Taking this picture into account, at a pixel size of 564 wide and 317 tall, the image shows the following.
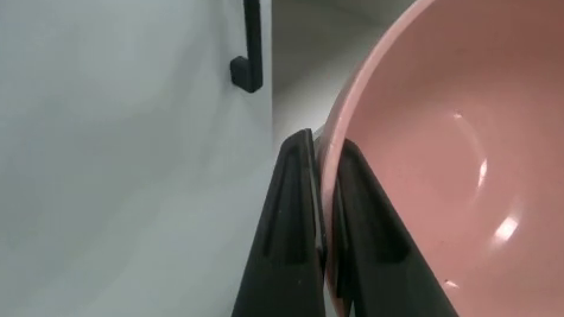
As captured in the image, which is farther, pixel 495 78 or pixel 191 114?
pixel 191 114

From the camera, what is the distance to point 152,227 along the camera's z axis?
295 mm

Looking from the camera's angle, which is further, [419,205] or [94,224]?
[94,224]

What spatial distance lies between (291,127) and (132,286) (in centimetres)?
26.9

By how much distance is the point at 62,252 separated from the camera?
0.789 feet

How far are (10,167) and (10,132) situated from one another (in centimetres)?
2.0

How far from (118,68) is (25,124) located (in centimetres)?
4.9

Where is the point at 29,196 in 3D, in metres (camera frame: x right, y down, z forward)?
(-0.129, 0.019, 0.200)

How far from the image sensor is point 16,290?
0.230 metres

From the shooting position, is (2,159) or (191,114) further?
(191,114)

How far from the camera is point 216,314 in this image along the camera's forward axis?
1.688 ft

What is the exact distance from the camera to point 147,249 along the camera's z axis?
308 mm

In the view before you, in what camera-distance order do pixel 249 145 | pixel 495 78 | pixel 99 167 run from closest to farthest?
1. pixel 495 78
2. pixel 99 167
3. pixel 249 145

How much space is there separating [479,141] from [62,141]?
7.77 inches

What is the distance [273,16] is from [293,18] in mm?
36

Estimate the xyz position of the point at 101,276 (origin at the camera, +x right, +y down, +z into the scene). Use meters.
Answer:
(-0.131, 0.085, 0.282)

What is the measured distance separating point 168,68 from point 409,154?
13.9cm

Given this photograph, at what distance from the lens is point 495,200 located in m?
0.168

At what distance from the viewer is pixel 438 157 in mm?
166

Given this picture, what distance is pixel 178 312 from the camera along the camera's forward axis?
16.69 inches

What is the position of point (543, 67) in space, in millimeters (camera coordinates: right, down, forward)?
(103, -36, 152)

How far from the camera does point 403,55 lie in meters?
0.137

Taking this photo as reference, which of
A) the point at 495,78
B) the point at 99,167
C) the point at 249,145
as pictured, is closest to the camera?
the point at 495,78
